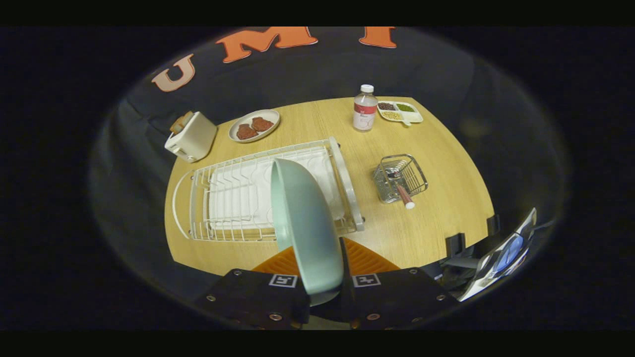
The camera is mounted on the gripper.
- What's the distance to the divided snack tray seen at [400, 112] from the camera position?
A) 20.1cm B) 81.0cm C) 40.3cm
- C
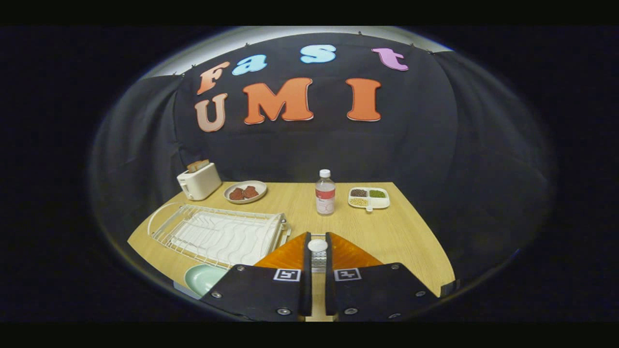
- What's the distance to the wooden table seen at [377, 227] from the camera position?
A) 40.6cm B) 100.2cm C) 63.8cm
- A
